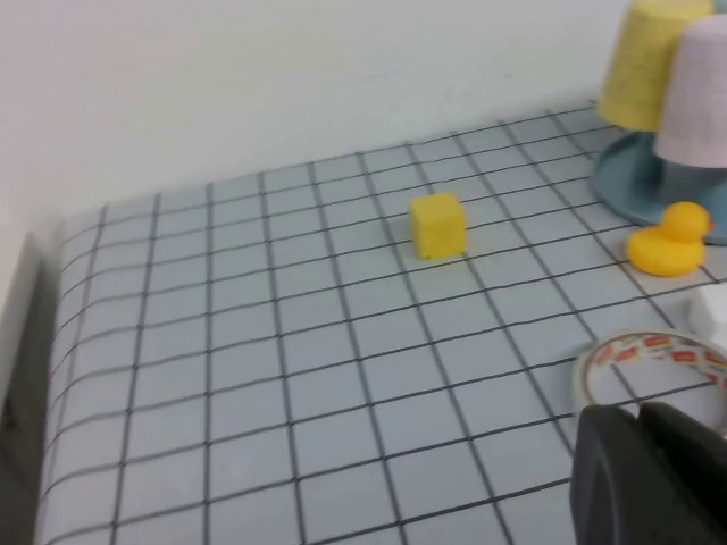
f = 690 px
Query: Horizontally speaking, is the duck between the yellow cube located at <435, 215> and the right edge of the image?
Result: yes
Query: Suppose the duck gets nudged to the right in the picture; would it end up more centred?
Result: no
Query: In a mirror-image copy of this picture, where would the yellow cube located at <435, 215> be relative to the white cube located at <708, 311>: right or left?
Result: right
